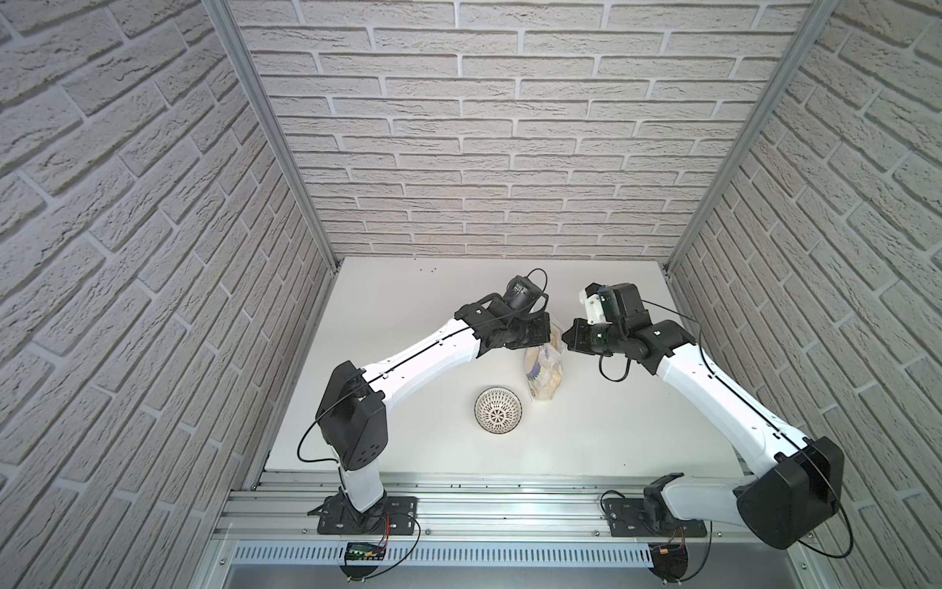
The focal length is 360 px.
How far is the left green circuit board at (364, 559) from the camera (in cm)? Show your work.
Physical size: about 7.2 cm
Edge pixels: (346, 559), (382, 559)
Size in the image = 382 - 346 = 36 px
Distance from the camera = focal length * physical size / size in the image = 360 * 7.2 / 36 = 72.0 cm
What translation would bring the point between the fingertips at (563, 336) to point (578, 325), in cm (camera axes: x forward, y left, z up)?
-10.6, -0.6, 3.4
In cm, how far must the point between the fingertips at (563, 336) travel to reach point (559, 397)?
19.8
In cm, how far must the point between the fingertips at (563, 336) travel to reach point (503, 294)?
23.6
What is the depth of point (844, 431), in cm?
66.1
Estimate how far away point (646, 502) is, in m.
0.671
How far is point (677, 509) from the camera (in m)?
0.623
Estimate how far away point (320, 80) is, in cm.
82.0
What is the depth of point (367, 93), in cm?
83.7
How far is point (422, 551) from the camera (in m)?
0.714
